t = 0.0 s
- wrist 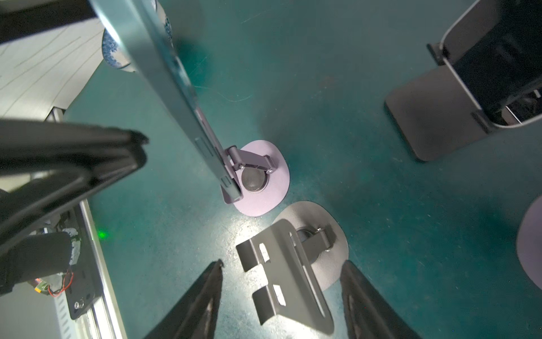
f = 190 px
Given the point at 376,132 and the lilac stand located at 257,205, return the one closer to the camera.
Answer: the point at 376,132
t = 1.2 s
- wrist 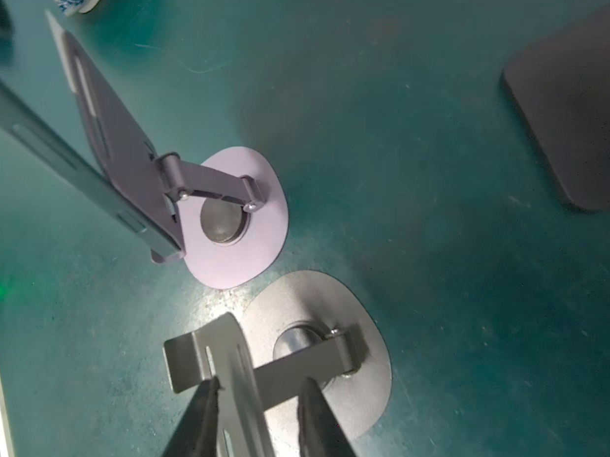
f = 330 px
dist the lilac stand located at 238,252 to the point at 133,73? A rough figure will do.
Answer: approx. 181 mm
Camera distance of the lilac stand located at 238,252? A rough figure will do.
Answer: approx. 205 mm
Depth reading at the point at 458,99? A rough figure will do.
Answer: approx. 172 mm
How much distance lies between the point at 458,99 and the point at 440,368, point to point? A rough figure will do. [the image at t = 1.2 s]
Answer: approx. 120 mm
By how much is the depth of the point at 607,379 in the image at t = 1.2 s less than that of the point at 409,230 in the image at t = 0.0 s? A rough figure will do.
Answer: 26 mm
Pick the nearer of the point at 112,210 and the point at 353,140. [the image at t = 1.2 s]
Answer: the point at 112,210
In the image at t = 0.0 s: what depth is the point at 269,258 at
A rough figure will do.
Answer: approx. 139 mm
